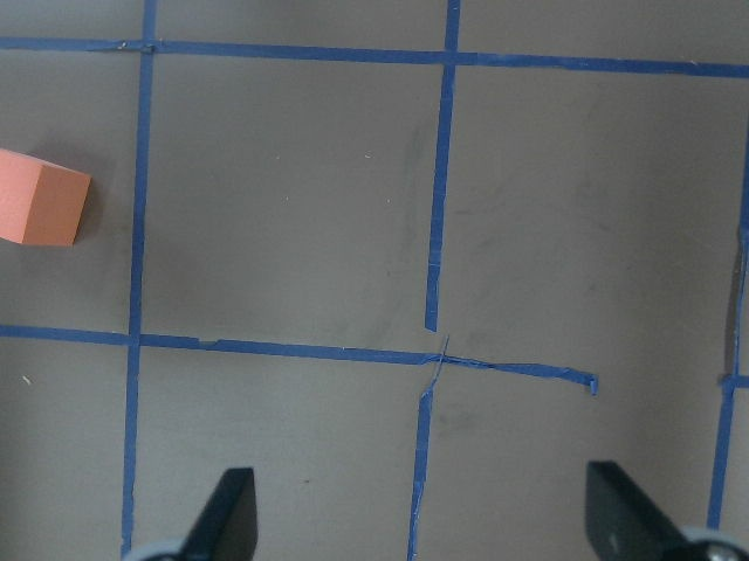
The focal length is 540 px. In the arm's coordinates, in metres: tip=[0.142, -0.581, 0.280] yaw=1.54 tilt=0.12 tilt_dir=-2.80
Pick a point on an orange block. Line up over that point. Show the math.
Orange block: at (42, 193)
Where the gripper would land: (410, 355)
Gap right in the picture ≈ -0.265 m
Gap up in the picture ≈ 0.131 m
Picture right, in the arm's axes = (cos(yaw), sin(yaw)) = (cos(1.54), sin(1.54)) = (0.031, 1.000)
Picture up, in the arm's axes = (-sin(yaw), cos(yaw)) = (-1.000, 0.031)
Move = gap right × picture right + gap up × picture up = -0.265 × (0.031, 1.000) + 0.131 × (-1.000, 0.031) = (-0.139, -0.261) m
New position = tip + move = (0.142, -0.581) + (-0.139, -0.261) = (0.003, -0.842) m
Length of the move = √((-0.139)² + (-0.261)²) = 0.296 m
Lined up already (within 0.02 m)? 0.296 ≥ 0.02, so no
